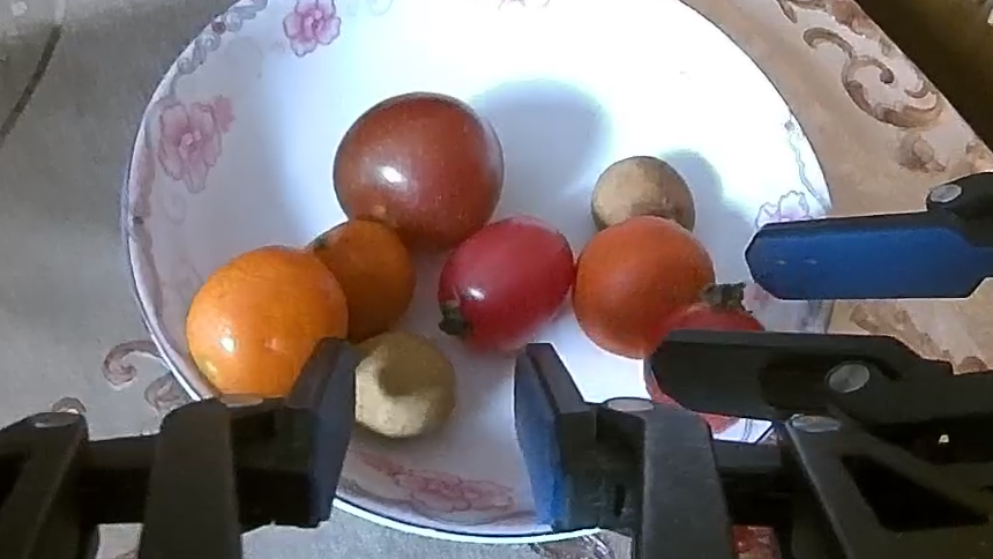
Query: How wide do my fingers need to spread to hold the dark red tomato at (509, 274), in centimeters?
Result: 2.8 cm
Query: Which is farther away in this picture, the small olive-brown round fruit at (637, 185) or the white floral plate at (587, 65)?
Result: The white floral plate
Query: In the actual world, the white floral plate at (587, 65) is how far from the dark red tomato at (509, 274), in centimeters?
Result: 9.3 cm
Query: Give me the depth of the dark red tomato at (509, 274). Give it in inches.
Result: 7.8 in
